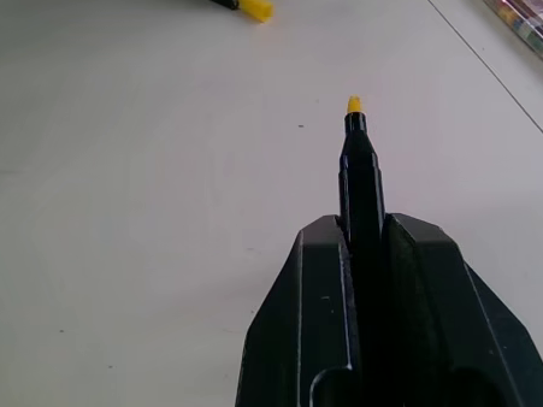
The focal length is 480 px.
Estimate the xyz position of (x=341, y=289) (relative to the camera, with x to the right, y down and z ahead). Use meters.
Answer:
(0.010, 0.012, 0.067)

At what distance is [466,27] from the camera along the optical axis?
13.58 inches

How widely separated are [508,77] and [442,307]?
0.305 metres

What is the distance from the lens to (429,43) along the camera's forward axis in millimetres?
330

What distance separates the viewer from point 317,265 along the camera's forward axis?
7.3 centimetres

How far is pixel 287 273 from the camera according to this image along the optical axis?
0.242ft

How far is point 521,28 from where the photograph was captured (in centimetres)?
33.9

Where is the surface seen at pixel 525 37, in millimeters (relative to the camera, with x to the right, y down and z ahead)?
(185, -121, 336)

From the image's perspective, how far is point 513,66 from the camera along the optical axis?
0.321m

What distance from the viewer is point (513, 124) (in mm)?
287

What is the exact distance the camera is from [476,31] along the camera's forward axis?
0.341 meters

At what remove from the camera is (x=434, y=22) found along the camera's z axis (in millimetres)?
347

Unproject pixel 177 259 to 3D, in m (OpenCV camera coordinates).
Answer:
(-0.041, 0.024, 0.210)

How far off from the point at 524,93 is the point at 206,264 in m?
0.240
